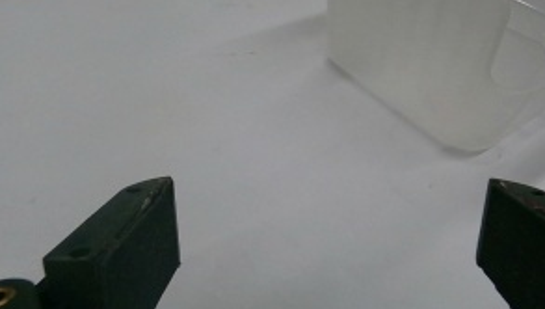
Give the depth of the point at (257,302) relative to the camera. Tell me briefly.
Estimated at 16.4 cm.
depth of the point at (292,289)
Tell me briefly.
Looks like 16.9 cm.
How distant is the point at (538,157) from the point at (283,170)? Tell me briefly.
roughly 14.7 cm
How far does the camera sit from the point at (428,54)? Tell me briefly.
The point at (428,54) sits about 20.3 cm away.
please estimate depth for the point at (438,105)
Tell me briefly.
The depth is 21.2 cm.
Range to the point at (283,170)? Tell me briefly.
Approximately 21.6 cm.
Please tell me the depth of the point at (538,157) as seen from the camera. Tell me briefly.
It's about 22.4 cm away.
